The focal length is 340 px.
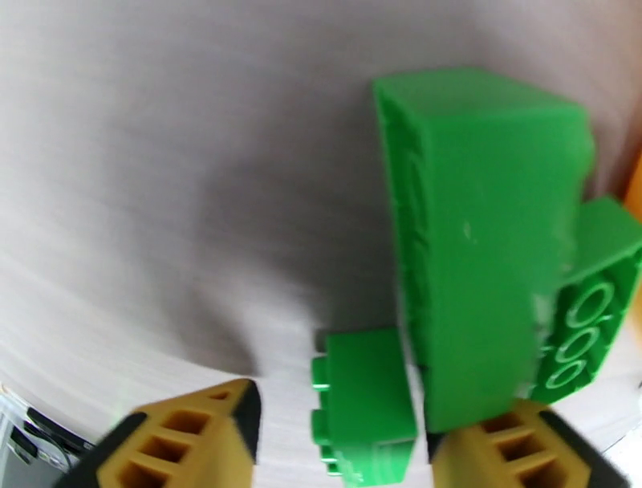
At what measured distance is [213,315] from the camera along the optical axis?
0.267ft

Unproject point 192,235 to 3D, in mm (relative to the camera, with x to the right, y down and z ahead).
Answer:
(-30, 0, 68)

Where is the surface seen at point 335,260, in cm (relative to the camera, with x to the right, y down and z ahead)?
(0.1, 0.5, 7.3)

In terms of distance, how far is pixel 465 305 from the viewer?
0.140 ft

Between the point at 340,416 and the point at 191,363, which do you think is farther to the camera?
the point at 191,363

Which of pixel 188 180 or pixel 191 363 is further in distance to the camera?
pixel 191 363

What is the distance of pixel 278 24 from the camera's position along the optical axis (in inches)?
1.84

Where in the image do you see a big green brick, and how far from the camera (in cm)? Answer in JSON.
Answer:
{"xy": [482, 241], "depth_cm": 3.7}

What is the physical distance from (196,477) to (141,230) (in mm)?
54

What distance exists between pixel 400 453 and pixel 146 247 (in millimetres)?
75

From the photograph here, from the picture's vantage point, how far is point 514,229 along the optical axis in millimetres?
37

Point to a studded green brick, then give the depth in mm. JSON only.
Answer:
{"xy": [590, 321], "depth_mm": 59}

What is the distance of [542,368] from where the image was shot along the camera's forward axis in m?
0.074

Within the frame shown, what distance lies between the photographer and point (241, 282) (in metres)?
0.075

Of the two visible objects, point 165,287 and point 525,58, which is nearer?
point 525,58

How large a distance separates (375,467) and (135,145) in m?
0.092

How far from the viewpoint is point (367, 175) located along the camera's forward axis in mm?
62

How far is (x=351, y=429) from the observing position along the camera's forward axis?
0.062 metres

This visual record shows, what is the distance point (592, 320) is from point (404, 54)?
75mm

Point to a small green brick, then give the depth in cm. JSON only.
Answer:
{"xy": [365, 393], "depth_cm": 6.9}
